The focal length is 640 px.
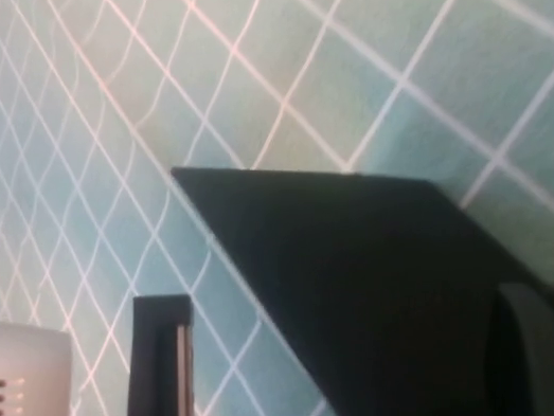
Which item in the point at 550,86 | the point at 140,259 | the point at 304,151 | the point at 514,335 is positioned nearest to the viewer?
the point at 514,335

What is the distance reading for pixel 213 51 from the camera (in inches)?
12.76

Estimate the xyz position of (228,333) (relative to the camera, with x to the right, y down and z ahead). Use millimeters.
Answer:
(-23, 60, 304)

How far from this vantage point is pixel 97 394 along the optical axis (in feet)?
1.31

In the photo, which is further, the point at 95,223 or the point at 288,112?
the point at 95,223

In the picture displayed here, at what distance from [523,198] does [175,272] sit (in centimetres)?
19.9

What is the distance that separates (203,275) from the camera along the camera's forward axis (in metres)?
0.32

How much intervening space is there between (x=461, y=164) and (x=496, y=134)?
0.049 ft

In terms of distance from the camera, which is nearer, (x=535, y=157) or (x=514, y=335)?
(x=514, y=335)

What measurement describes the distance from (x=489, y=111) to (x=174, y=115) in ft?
0.63

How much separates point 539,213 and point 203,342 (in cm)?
18.4

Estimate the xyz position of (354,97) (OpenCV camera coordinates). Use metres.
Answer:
(0.030, -0.043, 0.249)

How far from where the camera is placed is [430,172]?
0.721 ft

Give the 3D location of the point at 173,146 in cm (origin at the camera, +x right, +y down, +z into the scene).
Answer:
(-5.6, -3.3, 34.9)

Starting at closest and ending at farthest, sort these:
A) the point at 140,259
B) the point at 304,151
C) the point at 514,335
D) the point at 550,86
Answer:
the point at 514,335, the point at 550,86, the point at 304,151, the point at 140,259

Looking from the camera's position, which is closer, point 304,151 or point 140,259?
point 304,151

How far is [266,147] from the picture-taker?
0.29m

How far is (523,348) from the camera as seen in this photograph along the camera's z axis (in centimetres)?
8.7

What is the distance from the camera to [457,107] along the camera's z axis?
0.700 feet

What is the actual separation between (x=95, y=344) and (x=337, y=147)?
0.23m

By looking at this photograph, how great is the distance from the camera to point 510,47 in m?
0.20

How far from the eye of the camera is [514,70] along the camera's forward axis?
7.80 inches
